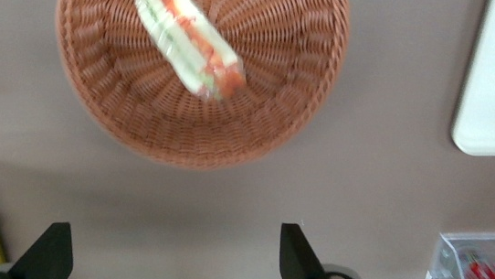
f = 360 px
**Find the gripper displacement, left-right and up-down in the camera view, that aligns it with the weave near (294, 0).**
110 millimetres to the right, 137 millimetres up.

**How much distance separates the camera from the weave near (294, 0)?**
Around 383 millimetres.

